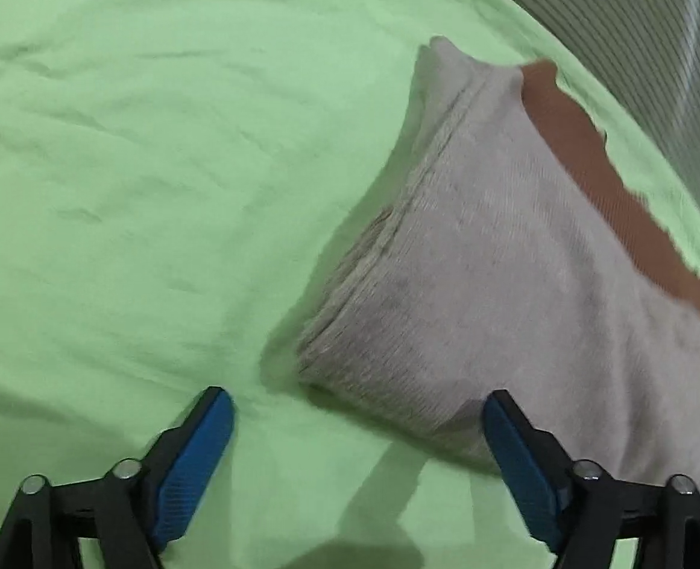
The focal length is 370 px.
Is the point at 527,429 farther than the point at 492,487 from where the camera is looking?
No

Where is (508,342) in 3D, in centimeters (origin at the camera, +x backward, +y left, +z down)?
(-12.7, -5.9, 2.1)

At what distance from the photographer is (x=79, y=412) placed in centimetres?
8.1

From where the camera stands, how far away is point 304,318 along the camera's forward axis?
12.1 centimetres

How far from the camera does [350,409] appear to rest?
11.4cm

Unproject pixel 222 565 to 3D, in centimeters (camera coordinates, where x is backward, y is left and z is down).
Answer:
(-7.9, 3.7, 7.9)

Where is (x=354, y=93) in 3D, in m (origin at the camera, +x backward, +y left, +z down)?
(-0.174, -0.002, -0.099)

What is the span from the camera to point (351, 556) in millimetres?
94

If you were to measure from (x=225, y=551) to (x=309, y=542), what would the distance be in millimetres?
26

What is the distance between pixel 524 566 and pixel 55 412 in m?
0.185

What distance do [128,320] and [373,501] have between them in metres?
0.095

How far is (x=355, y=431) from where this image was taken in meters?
0.112

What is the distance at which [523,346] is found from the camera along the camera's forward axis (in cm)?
13.1

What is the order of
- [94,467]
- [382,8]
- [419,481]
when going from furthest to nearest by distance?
[382,8] > [419,481] > [94,467]

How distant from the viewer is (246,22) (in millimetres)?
164

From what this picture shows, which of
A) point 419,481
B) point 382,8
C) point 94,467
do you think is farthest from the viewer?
point 382,8

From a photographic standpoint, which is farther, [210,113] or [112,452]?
[210,113]

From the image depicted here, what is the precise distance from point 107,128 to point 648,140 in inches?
19.24

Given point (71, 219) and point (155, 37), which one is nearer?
point (71, 219)

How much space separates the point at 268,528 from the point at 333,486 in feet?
0.081

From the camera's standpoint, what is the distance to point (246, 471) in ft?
0.309

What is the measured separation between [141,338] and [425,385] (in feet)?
0.289

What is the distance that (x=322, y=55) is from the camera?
0.177 metres
